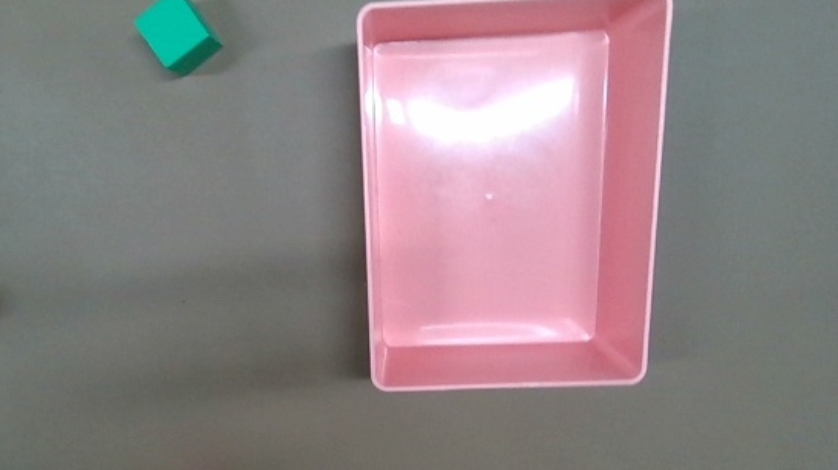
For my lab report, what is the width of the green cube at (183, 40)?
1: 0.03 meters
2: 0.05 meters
2
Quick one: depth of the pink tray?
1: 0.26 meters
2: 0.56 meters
2
